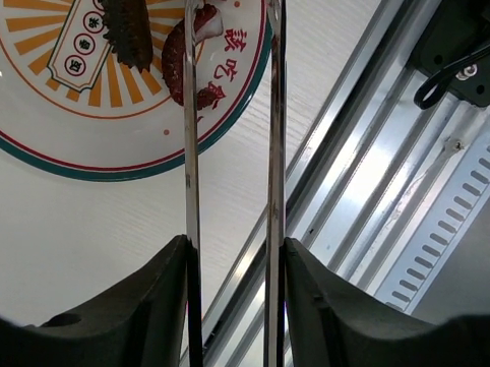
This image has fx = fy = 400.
<question>Should the jaws be shifted right to match up with the patterned plate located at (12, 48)?</question>
<answer>no</answer>
<question>How far forward is the patterned plate, measured from the fingertips along where the gripper points? Reply in plain English.</question>
<answer>About 5.3 inches.</answer>
